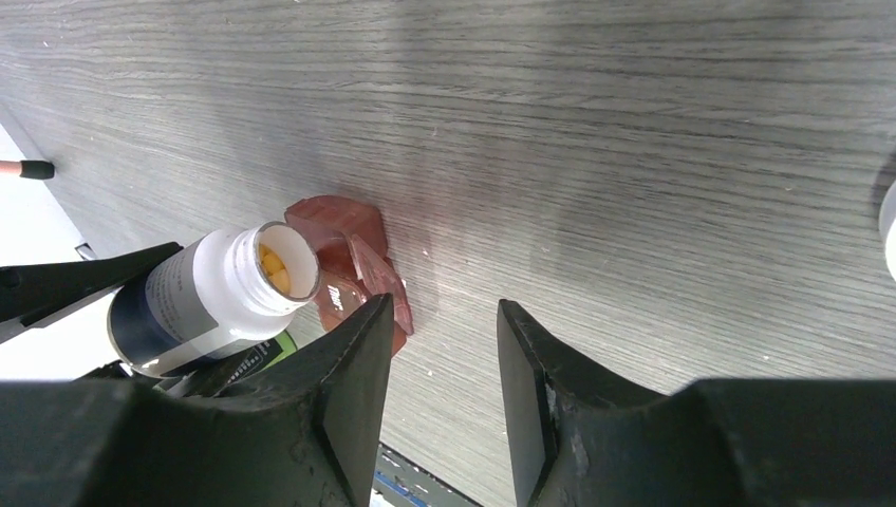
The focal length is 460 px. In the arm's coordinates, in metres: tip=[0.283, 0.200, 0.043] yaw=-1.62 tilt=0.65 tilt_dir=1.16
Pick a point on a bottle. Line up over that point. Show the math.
Bottle: at (216, 301)
Where the gripper would land: (491, 257)
Gap right in the picture: about -0.079 m
Gap up in the picture: about -0.015 m
Picture right, in the arm's axes = (cos(yaw), sin(yaw)) = (cos(-1.62), sin(-1.62)) = (-0.049, -0.999)
Picture up, in the arm's axes = (-sin(yaw), cos(yaw)) = (0.999, -0.049)
Move = gap right * picture right + gap up * picture up = -0.079 * (-0.049, -0.999) + (-0.015) * (0.999, -0.049) = (-0.011, 0.080) m
New position = tip + move = (0.283, 0.200) + (-0.011, 0.080) = (0.272, 0.280) m
Length of the move = sqrt((-0.011)^2 + 0.080^2) = 0.081 m
Lined up to begin with (within 0.02 m)? 0.081 >= 0.02, so no
